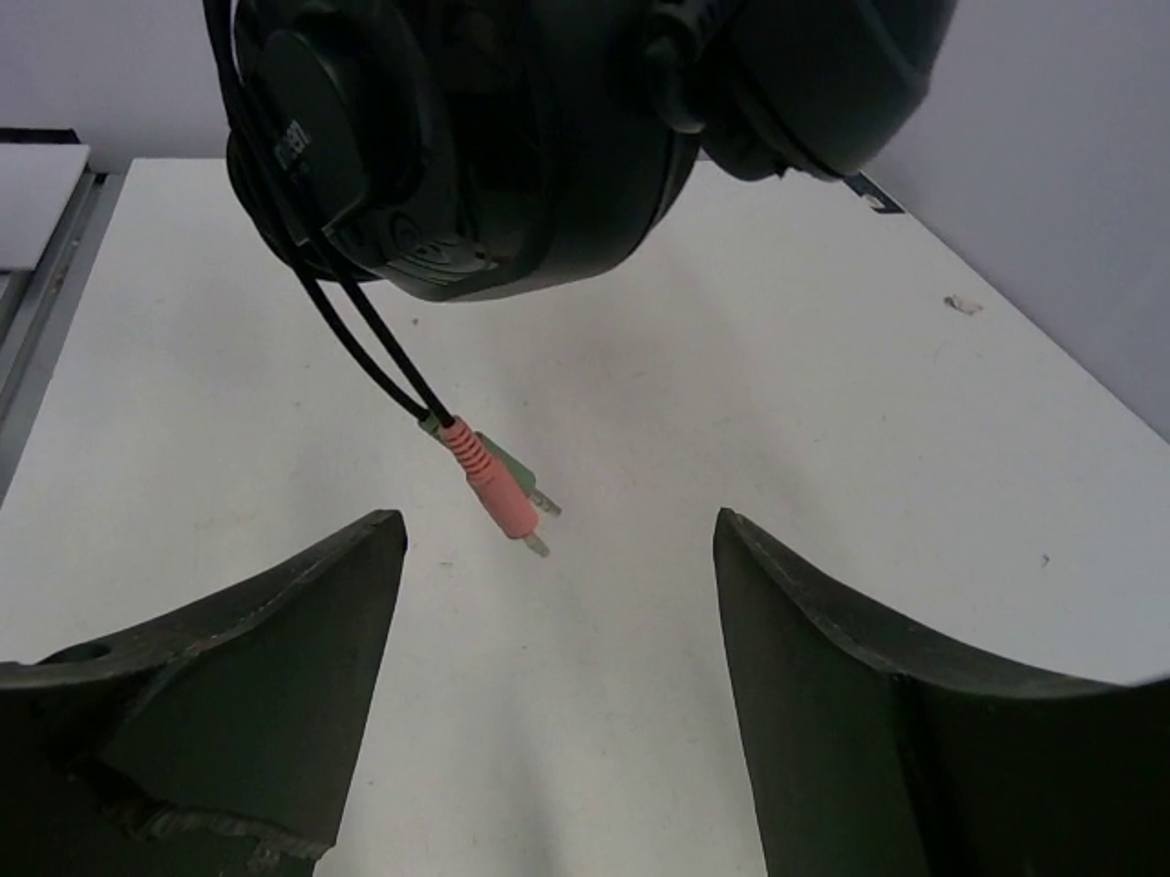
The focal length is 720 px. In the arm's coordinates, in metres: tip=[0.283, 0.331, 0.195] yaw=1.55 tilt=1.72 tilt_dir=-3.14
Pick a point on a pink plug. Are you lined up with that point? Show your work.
Pink plug: at (490, 481)
Going straight down, the gripper lands at: (495, 836)
Error right in the picture ≈ -0.014 m
Error up in the picture ≈ 0.007 m
Picture right, in the arm's axes = (cos(yaw), sin(yaw)) = (cos(1.55), sin(1.55)) = (0.021, 1.000)
Picture up, in the arm's axes = (-sin(yaw), cos(yaw)) = (-1.000, 0.021)
Move = error right × picture right + error up × picture up = -0.014 × (0.021, 1.000) + 0.007 × (-1.000, 0.021) = (-0.007, -0.014) m
Goal = tip + move = (0.283, 0.331) + (-0.007, -0.014) = (0.276, 0.317) m
Length of the move = √((-0.007)² + (-0.014)²) = 0.016 m
Lined up (within 0.02 m)? 0.016 < 0.02, so yes
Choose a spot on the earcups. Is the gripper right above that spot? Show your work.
Earcups: at (494, 147)
Going straight down, the gripper lands at: (495, 836)
Error right in the picture ≈ -0.018 m
Error up in the picture ≈ -0.011 m (measured in the arm's xy plane; from this camera angle, the point appears above the landing spot)
Picture right, in the arm's axes = (cos(yaw), sin(yaw)) = (cos(1.55), sin(1.55)) = (0.021, 1.000)
Picture up, in the arm's axes = (-sin(yaw), cos(yaw)) = (-1.000, 0.021)
Move = error right × picture right + error up × picture up = -0.018 × (0.021, 1.000) + (-0.011) × (-1.000, 0.021) = (0.011, -0.018) m
Goal = tip + move = (0.283, 0.331) + (0.011, -0.018) = (0.294, 0.313) m
Length of the move = √(0.011² + (-0.018)²) = 0.021 m
Lined up (within 0.02 m)? 0.021 ≥ 0.02, so no
